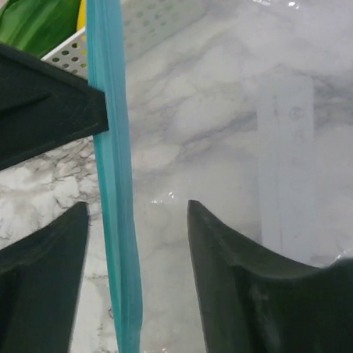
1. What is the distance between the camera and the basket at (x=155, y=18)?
32.7 cm
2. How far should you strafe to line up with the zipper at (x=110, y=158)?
Left 1.3 cm
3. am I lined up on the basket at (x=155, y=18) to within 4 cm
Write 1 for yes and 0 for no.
1
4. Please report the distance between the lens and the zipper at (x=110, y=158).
14.7 cm
